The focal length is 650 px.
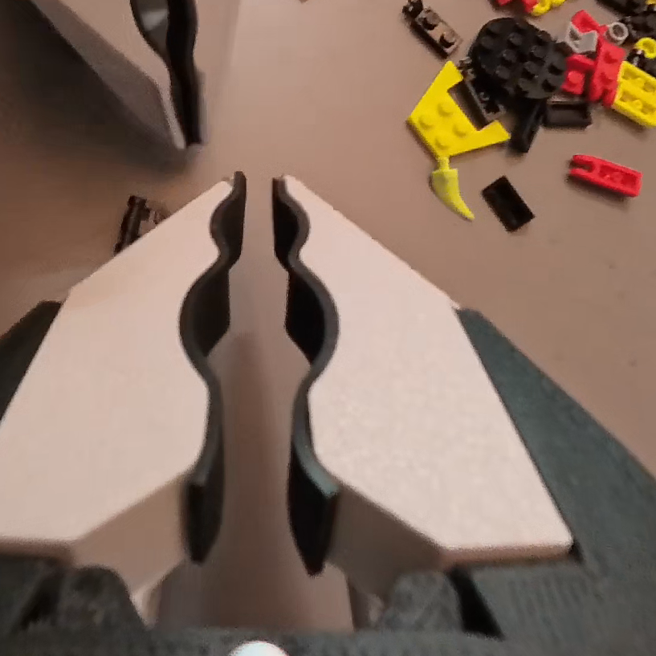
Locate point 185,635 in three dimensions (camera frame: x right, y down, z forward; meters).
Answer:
(-0.012, 0.025, 0.056)

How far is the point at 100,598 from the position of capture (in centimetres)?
6.1

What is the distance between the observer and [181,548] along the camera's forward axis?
0.076 m

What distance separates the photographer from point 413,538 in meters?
0.070

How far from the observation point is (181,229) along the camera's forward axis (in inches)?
4.28

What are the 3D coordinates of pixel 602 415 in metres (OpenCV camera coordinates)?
(0.080, 0.023, 0.208)

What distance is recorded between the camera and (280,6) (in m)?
0.192

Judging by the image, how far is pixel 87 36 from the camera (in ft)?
0.427

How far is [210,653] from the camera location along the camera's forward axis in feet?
0.182

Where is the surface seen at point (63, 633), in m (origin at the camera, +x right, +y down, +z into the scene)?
(-0.023, 0.025, 0.057)

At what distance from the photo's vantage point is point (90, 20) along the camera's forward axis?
0.127 m

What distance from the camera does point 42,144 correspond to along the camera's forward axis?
17.0cm
